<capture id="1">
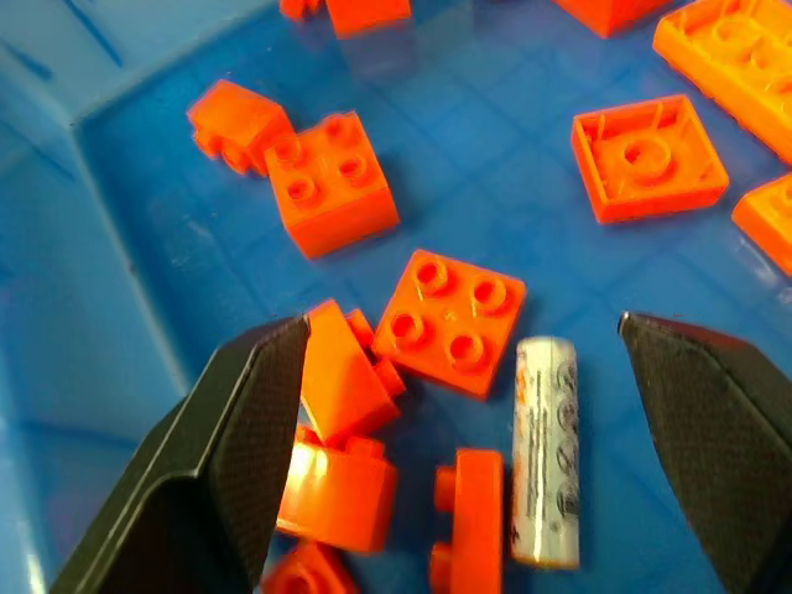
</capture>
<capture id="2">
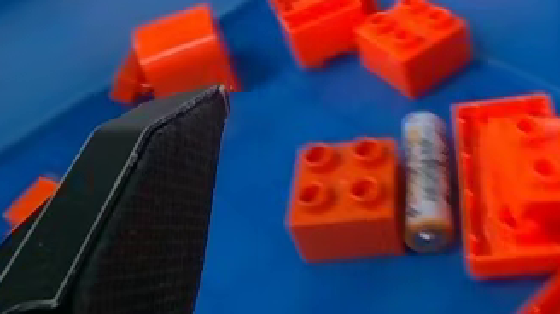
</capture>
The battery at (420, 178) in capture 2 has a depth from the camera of eight inches.
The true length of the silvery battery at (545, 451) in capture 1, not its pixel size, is two inches.
